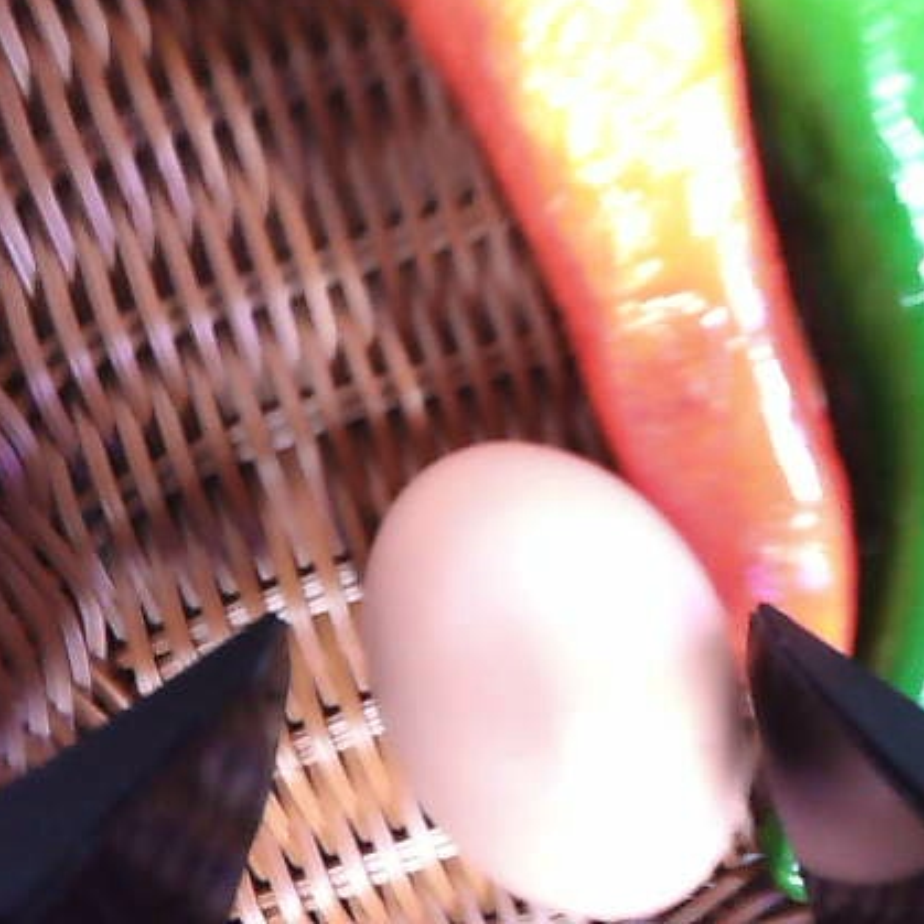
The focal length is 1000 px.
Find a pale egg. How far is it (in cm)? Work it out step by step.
Position in the image: (548, 684)
Edge pixels: (385, 721), (727, 643)
Apparent span = √((727 − 385)² + (721 − 643)²) = 351 px
Actual span ≈ 4.2 cm
Distance = focal length × actual span / apparent span = 1000 × 4.2 / 351 = 12.0 cm
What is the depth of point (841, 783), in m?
0.10
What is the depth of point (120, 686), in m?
0.14
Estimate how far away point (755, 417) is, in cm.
12.7
